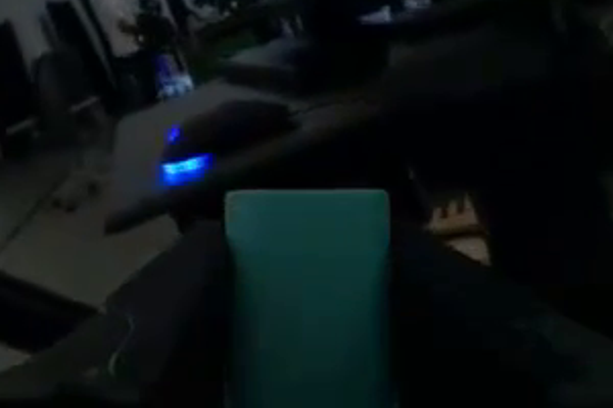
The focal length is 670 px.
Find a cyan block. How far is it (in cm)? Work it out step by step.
Position in the image: (307, 343)
Endpoints: (233, 342), (387, 342)
Apparent size = 387 - 233 = 154 px
Actual size: about 2.1 cm
Distance from the camera = focal length * actual size / apparent size = 670 * 2.1 / 154 = 9.1 cm
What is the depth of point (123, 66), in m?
4.721
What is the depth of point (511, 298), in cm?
7.6
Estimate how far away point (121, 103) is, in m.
4.749
